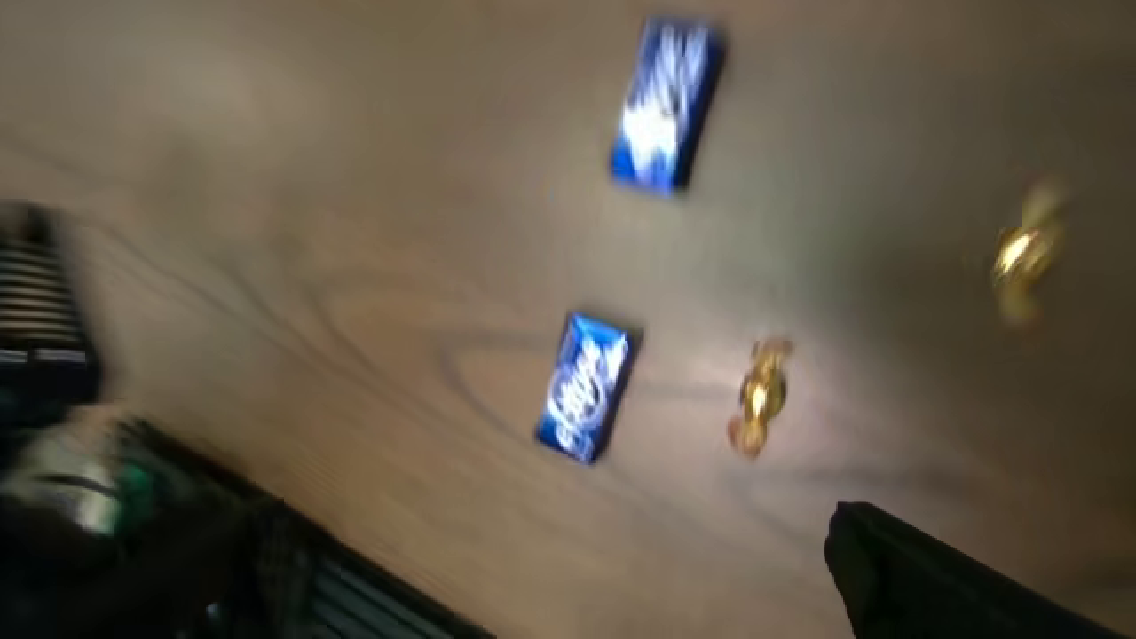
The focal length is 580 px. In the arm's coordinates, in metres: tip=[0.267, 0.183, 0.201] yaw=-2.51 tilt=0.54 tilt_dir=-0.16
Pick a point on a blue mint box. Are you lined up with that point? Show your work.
Blue mint box: pixel (680, 45)
Spot straight below the gripper: (735, 343)
Error right in the image ≈ -0.029 m
Error up in the image ≈ 0.140 m
Image right, in the arm's axes = (cos(yaw), sin(yaw)) = (cos(-2.51), sin(-2.51)) = (-0.807, -0.590)
Image up, in the arm's axes = (-sin(yaw), cos(yaw)) = (0.590, -0.807)
Move = error right · image right + error up · image up = -0.029 · (-0.807, -0.590) + 0.140 · (0.590, -0.807) = (0.106, -0.096) m
Target = tip + move = (0.267, 0.183) + (0.106, -0.096) = (0.373, 0.087) m
Distance to move = √(0.106² + (-0.096)²) = 0.143 m
Lined up (within 0.02 m)? 0.143 ≥ 0.02, so no
